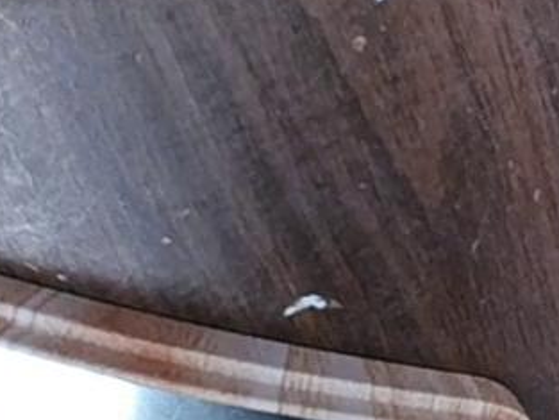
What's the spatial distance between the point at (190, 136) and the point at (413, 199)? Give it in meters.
0.03 m
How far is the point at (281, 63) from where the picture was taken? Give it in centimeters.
9 cm
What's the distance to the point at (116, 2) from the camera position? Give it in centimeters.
9 cm
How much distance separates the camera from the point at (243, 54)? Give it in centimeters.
9 cm
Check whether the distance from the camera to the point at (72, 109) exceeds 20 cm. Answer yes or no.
no
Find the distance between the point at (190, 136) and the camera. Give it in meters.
0.09 m
